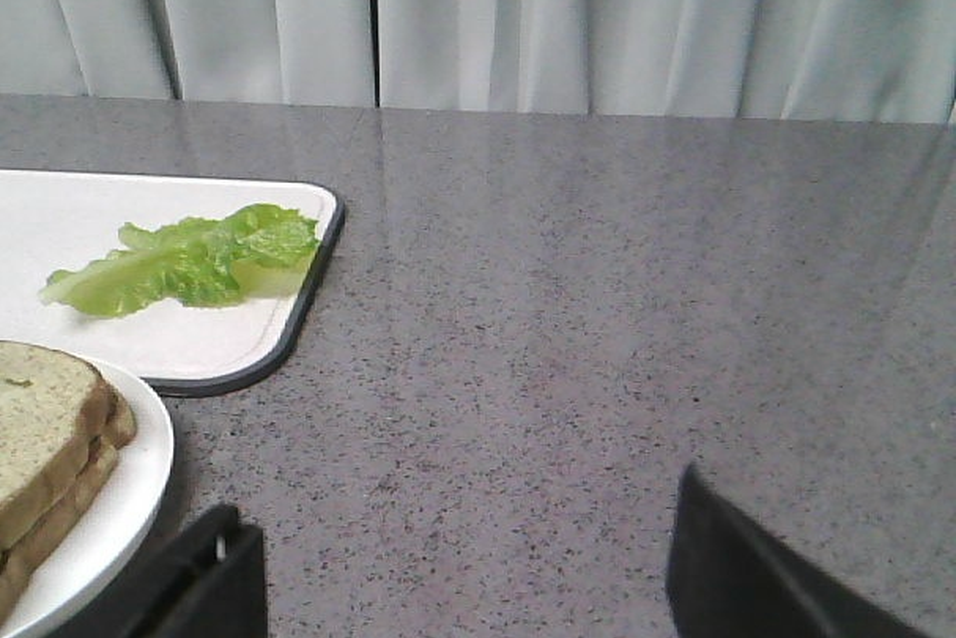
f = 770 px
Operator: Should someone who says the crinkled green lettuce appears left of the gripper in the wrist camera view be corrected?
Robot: No.
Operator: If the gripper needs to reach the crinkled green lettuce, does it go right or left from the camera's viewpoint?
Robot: Left.
